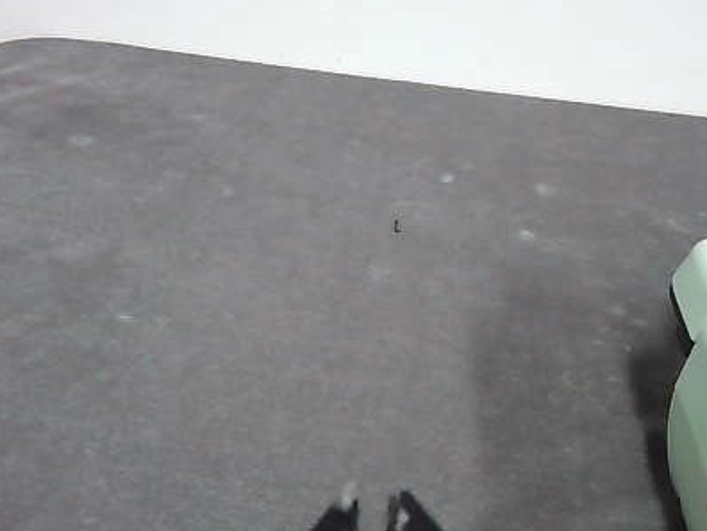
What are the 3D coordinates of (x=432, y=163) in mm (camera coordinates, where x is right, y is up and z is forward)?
(53, 68, 549)

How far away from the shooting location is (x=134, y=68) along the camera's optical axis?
66.6 cm

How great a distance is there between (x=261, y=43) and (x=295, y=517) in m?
0.51

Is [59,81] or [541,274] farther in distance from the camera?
[59,81]

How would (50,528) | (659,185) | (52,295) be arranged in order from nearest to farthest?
(50,528)
(52,295)
(659,185)

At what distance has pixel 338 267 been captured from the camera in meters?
0.42

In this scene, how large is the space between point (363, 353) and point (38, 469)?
0.14 m

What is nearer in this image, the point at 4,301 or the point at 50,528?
the point at 50,528

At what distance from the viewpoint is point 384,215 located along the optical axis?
474mm

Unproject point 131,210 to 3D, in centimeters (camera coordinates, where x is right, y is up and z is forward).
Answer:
(-12.2, 3.0, 45.2)

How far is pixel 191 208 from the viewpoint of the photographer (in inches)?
18.12

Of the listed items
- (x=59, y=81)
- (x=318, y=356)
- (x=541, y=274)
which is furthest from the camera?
(x=59, y=81)

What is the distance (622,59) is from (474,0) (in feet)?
0.43

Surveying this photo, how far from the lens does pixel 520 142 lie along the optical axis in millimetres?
598

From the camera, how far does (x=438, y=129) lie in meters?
0.60

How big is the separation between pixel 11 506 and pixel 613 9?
572 mm

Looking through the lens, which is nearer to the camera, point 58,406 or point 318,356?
point 58,406

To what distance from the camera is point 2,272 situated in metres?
0.39

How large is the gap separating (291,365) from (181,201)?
0.543 feet

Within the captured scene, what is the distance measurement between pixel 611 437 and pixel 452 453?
67 millimetres

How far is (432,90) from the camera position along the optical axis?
0.69 metres

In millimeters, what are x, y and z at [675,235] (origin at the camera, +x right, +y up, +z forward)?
(192, 18, 483)

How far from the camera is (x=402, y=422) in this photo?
315 mm
